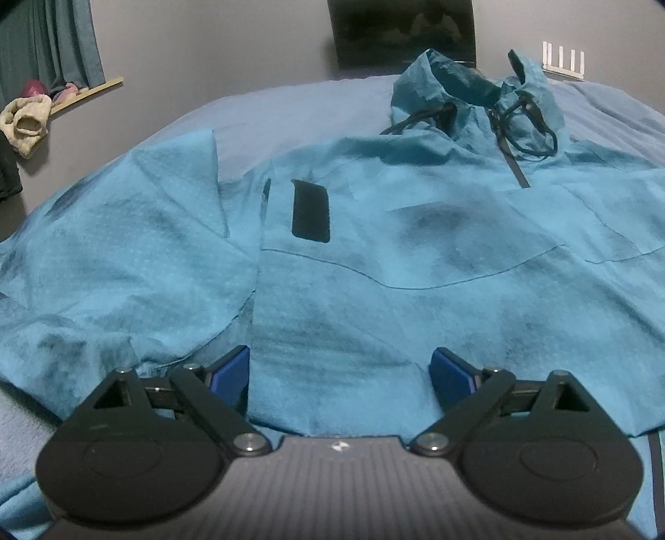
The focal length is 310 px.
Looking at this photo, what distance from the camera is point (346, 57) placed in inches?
54.09

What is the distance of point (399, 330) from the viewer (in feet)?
0.57

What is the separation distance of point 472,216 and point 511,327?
0.12 metres

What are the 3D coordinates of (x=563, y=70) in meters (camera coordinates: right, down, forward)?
(1.278, -1.185, 1.104)

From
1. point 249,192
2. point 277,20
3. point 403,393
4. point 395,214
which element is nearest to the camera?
point 403,393

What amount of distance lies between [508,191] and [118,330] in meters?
0.33

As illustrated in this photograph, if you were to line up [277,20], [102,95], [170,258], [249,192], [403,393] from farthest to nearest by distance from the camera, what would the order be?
[277,20] → [102,95] → [249,192] → [170,258] → [403,393]

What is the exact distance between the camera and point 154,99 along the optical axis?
1.44 metres

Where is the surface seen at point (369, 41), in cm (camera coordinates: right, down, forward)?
(15.7, -125.2, 128.2)

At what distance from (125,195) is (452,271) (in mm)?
237

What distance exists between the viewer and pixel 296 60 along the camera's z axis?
1.57 metres

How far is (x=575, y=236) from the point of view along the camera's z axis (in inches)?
8.51

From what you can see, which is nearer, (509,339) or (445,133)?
(509,339)

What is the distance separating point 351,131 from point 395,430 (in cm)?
38.6

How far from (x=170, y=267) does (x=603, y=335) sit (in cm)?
28.2

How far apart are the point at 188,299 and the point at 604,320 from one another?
272mm

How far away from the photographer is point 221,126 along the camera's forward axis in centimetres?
55.7

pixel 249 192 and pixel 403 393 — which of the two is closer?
pixel 403 393

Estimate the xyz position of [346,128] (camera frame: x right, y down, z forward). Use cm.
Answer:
(1.0, -21.7, 41.5)

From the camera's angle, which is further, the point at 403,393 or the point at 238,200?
the point at 238,200

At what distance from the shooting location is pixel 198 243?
18.8 centimetres

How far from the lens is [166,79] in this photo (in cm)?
147.9

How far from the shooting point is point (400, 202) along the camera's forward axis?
10.40 inches
